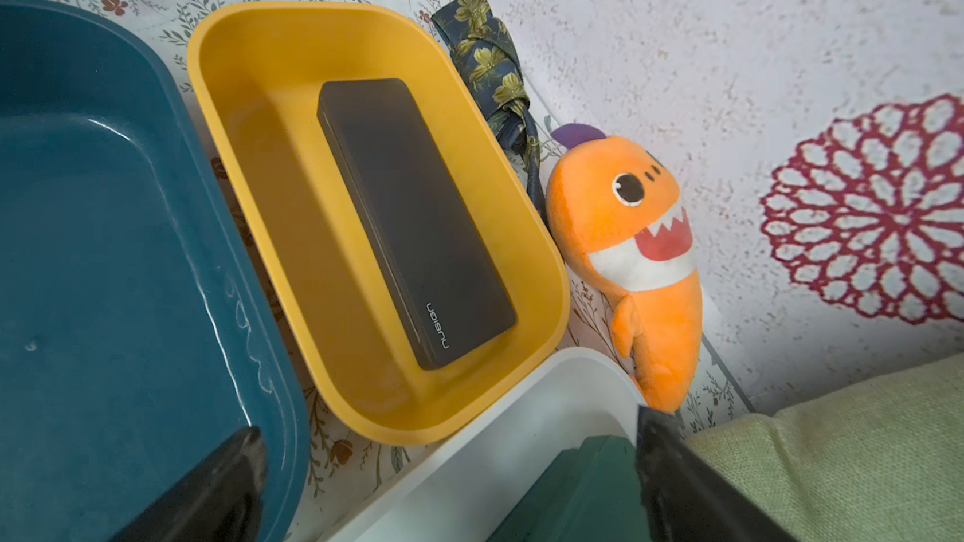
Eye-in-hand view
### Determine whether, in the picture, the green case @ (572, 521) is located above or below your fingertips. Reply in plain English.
The green case @ (572, 521) appears below the fingertips in the picture.

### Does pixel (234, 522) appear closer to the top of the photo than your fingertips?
No.

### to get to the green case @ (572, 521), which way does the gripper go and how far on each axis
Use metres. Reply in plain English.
The displacement from the fingertips to the green case @ (572, 521) in the end-effector frame is 0.062 m to the right, 0.128 m down and 0.055 m forward.

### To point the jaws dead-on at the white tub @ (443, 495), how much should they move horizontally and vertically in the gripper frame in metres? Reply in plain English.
Centering the claw on the white tub @ (443, 495) means moving it 0.006 m to the left and 0.139 m down.

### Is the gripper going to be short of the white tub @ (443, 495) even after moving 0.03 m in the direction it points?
yes

